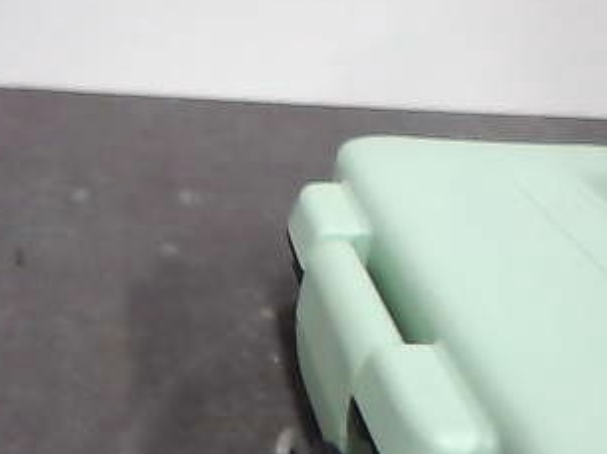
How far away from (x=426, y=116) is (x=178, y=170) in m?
0.248

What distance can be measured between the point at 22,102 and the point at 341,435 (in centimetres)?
43.0

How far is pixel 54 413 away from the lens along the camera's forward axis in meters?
0.339

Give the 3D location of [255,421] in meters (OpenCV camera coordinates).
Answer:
(-0.019, 0.076, 0.352)

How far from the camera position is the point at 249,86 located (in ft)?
2.397

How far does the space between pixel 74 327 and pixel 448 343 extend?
0.619 ft

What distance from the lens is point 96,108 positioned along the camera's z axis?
0.646m

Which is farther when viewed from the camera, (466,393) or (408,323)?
(408,323)

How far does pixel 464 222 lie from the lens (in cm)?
34.0

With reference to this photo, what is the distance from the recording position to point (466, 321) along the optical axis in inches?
10.89

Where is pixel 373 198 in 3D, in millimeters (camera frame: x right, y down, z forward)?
(28, -11, 357)

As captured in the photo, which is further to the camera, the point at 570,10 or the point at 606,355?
the point at 570,10

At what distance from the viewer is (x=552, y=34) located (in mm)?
772

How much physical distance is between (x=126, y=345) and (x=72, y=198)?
154 mm

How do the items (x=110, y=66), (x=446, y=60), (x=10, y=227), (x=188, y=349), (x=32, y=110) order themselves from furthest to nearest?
(x=446, y=60)
(x=110, y=66)
(x=32, y=110)
(x=10, y=227)
(x=188, y=349)

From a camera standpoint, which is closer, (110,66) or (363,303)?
(363,303)

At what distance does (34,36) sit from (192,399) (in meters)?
0.413

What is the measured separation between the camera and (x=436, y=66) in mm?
761

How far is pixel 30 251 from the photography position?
0.451 metres

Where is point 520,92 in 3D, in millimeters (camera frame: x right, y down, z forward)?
(188, -116, 789)

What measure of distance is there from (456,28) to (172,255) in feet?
1.275

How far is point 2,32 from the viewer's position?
0.672 meters

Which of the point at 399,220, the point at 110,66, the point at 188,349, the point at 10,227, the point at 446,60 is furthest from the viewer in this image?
the point at 446,60
